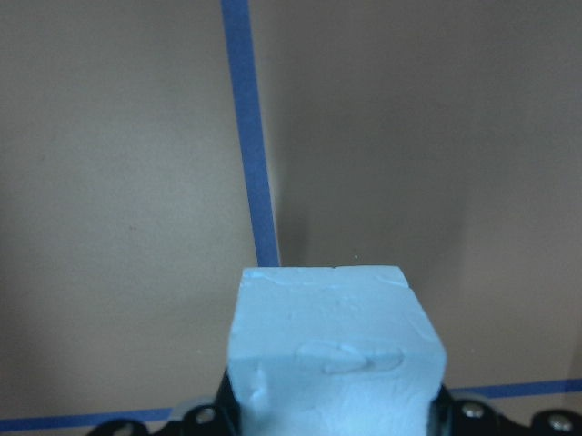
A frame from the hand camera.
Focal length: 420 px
Q1. how much further is the point at x=42, y=331 than the point at x=463, y=410 from the cam
(Unit: mm) Leave out the unit.
A1. 115

Q2. Say the depth of the point at x=230, y=37. (Unit: mm) Leave out the unit.
A2. 162

Q3. the depth at the point at x=254, y=204 in mm? Leave out the unit.
A3. 191

Q4. depth from camera for the point at x=284, y=223
(Unit: mm) Leave out the unit.
A4. 195

Q5. Next, the distance between the point at x=463, y=410 and the point at x=274, y=106. (Unit: mm) Leave out the unit.
A5. 126

Q6. Is the point at x=108, y=362 less than 100 millimetres away from where the picture was taken?
A6. nope

Q7. Are the camera and the point at x=274, y=106 separated by more than 69 millimetres?
A7. yep

